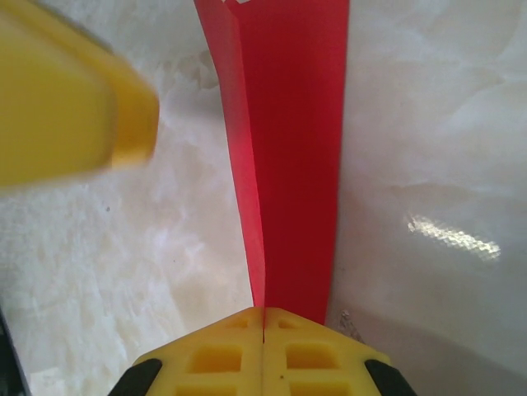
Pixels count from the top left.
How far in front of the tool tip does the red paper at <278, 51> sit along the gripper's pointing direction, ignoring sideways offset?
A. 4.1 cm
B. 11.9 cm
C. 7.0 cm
C

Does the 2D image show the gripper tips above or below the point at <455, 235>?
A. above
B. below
B

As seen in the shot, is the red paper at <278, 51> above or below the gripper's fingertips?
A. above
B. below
A

